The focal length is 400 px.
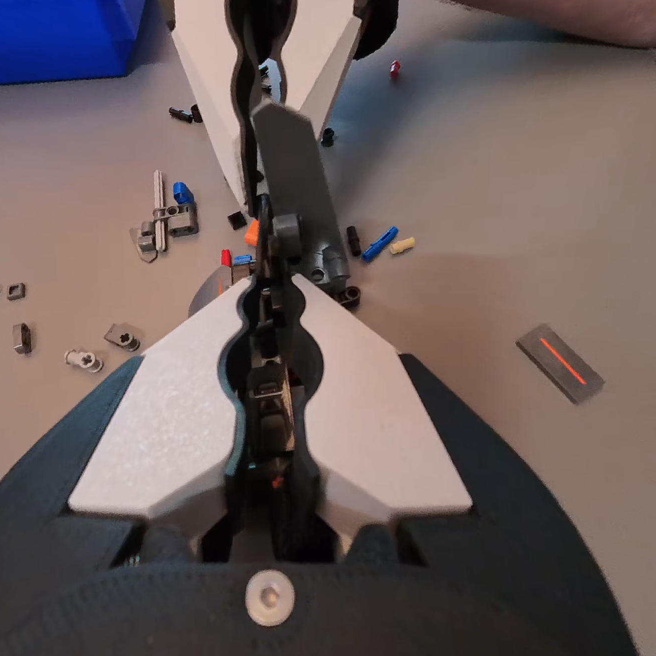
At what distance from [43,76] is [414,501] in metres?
0.346

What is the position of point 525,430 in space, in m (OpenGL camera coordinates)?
(0.078, -0.041, -0.177)

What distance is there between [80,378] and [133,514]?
141mm

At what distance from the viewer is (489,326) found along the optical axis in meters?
0.196

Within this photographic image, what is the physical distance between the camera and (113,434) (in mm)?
70

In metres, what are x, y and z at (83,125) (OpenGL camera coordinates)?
(-0.161, 0.133, -0.240)

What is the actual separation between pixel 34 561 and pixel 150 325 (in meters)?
0.145

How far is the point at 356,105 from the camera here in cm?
25.5

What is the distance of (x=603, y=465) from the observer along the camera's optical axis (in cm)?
17.3

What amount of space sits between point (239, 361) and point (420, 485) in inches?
2.07

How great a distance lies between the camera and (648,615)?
0.153m

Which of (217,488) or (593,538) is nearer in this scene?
(217,488)

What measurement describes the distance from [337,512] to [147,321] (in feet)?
0.492

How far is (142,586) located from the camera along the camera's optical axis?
0.158 ft

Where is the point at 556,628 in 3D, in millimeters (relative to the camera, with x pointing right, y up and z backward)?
(28, -37, -55)

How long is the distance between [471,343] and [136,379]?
0.151 m

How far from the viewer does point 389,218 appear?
0.220 metres

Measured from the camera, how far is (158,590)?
0.048 meters

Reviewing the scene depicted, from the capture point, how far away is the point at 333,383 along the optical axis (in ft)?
0.288
